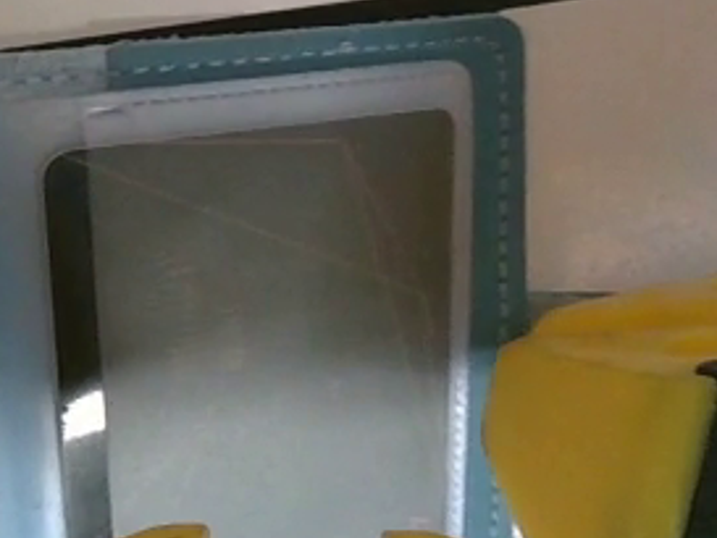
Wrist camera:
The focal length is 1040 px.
Question: How far back from the lens is the black credit card near 261,329?
[a] 5.2 in
[b] 10.1 in
[c] 19.3 in
Answer: a

Question: What depth does the camera see the spot at 45,457 at?
[a] 4.7 in
[b] 7.2 in
Answer: a

Question: what depth is the spot at 308,11 at
[a] 4.9 in
[b] 10.1 in
[c] 20.7 in
[d] 2.4 in
Answer: a

Question: Using depth, how far is the black credit card near 261,329 from the spot at 308,11?
[a] 1.6 in
[b] 2.8 in
[c] 0.9 in
[d] 5.1 in
Answer: a

Question: Of the spot at 497,376 and the spot at 626,400, which sits deeper in the scene?
[a] the spot at 497,376
[b] the spot at 626,400
Answer: a

